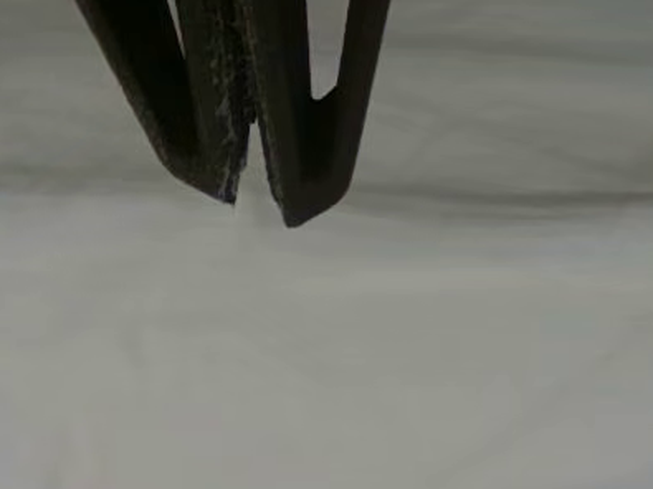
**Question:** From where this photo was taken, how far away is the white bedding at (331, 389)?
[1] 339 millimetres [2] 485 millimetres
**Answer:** 1

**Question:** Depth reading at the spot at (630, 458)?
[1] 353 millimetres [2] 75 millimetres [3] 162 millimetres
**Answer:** 1

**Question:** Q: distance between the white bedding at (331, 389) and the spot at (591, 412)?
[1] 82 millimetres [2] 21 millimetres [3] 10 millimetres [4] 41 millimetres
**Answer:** 1

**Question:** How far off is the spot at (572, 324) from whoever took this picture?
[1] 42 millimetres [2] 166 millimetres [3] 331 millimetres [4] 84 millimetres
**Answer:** 3

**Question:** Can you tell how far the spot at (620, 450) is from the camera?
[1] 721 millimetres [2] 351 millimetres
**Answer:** 2

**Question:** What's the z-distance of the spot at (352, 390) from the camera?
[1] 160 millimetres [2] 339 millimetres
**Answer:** 2

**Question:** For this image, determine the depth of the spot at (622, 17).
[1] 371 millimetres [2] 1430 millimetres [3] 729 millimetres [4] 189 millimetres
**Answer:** 1

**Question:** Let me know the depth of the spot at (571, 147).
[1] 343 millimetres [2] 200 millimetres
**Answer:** 1

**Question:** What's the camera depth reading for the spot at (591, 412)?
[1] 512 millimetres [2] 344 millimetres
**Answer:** 2

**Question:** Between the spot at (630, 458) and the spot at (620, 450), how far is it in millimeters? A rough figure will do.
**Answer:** 5 millimetres

